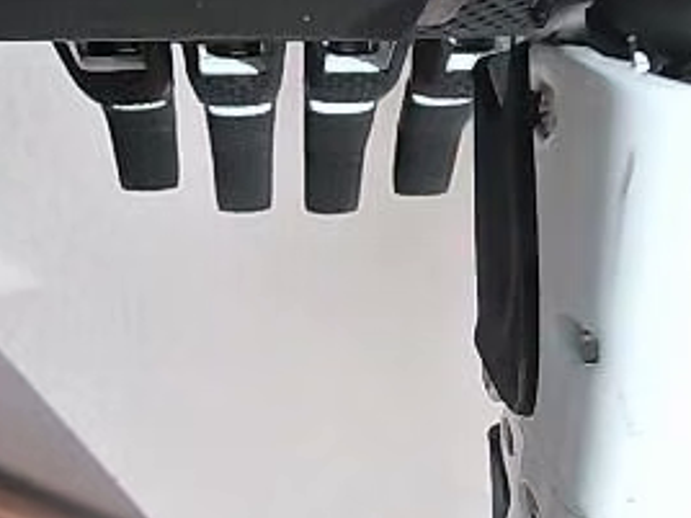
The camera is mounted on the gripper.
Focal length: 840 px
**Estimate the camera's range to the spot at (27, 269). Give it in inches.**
28.2in

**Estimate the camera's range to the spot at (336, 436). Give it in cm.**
115.5cm

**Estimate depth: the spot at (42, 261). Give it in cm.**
72.6cm

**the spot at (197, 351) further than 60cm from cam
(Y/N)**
Y

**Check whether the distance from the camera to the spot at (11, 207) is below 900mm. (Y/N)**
Y

